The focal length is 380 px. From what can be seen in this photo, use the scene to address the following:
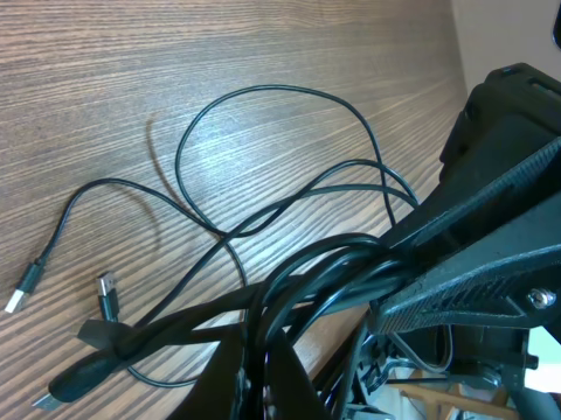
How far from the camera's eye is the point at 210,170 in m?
0.316

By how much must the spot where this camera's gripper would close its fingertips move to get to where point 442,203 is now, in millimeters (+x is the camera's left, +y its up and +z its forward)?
(-58, 36, 28)

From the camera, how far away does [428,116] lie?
0.656 metres

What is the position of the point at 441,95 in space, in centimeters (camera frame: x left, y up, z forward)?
(-29.2, 21.0, 70.6)

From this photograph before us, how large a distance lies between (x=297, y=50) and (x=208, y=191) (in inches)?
7.82

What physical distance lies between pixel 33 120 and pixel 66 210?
5.7cm

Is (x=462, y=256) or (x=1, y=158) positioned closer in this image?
(x=462, y=256)

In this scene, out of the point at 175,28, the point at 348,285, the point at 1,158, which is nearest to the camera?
the point at 348,285

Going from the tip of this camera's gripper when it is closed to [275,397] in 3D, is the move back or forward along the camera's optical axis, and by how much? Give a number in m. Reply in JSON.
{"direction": "back", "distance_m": 0.035}

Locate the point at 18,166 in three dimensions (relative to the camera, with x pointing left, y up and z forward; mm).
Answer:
(154, 26, 212)

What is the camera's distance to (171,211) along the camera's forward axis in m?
0.287

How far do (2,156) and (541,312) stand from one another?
0.268 m

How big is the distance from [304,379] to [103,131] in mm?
238

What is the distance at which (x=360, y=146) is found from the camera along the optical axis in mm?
491

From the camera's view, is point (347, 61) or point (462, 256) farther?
point (347, 61)

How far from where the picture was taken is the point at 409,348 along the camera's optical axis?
1.466ft

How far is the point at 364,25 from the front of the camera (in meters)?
0.513

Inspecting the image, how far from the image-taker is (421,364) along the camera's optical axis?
0.434m

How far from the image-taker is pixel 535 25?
0.703 m

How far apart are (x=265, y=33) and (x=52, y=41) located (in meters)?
0.205

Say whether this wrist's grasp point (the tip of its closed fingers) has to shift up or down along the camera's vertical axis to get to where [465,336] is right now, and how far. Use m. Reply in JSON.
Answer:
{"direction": "down", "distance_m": 0.096}

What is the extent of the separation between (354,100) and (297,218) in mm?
189

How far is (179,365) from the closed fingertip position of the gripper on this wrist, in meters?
0.221

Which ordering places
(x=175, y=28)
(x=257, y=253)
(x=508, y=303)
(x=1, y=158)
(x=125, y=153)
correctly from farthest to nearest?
(x=257, y=253) → (x=175, y=28) → (x=125, y=153) → (x=1, y=158) → (x=508, y=303)

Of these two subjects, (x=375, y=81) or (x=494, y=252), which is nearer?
(x=494, y=252)

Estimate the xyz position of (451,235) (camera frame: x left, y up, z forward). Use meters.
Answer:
(-0.055, -0.008, 0.126)

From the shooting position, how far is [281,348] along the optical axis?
7.8cm
